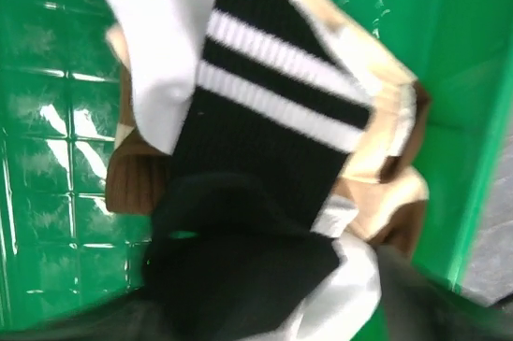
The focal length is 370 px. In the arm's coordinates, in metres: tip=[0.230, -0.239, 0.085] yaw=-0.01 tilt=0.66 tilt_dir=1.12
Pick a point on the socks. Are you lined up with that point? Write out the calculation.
Socks: pixel (271, 106)
Spot straight below the gripper: (291, 255)
Gap right in the image ≈ -0.005 m
Gap up in the image ≈ 0.058 m
Image right, in the arm's axes = (cos(yaw), sin(yaw)) = (cos(-0.01), sin(-0.01)) = (1.000, -0.010)
Image up, in the arm's axes = (-sin(yaw), cos(yaw)) = (0.010, 1.000)
Move = gap right · image right + gap up · image up = -0.005 · (1.000, -0.010) + 0.058 · (0.010, 1.000) = (-0.004, 0.058) m
New position = tip + move = (0.230, -0.239) + (-0.004, 0.058) = (0.226, -0.181) m
Length of the move = √((-0.004)² + 0.058²) = 0.058 m
Lined up (within 0.02 m)? 0.058 ≥ 0.02, so no
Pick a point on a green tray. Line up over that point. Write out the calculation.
Green tray: pixel (47, 124)
Spot straight below the gripper: (291, 255)
Gap right in the image ≈ -0.096 m
Gap up in the image ≈ 0.051 m
Image right, in the arm's axes = (cos(yaw), sin(yaw)) = (cos(-0.01), sin(-0.01)) = (1.000, -0.010)
Image up, in the arm's axes = (-sin(yaw), cos(yaw)) = (0.010, 1.000)
Move = gap right · image right + gap up · image up = -0.096 · (1.000, -0.010) + 0.051 · (0.010, 1.000) = (-0.095, 0.052) m
New position = tip + move = (0.230, -0.239) + (-0.095, 0.052) = (0.135, -0.187) m
Length of the move = √((-0.095)² + 0.052²) = 0.108 m
Lined up before moving (within 0.02 m)? 0.108 ≥ 0.02, so no
